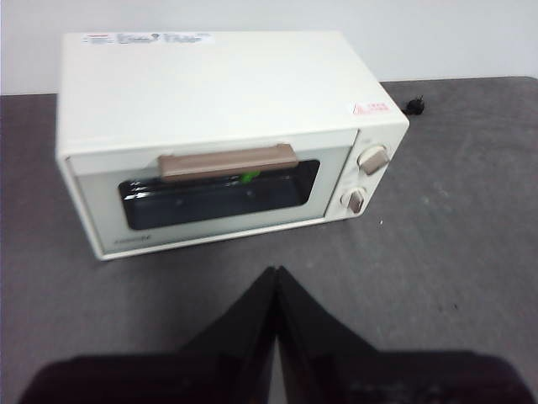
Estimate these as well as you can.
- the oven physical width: 354 mm
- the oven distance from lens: 415 mm
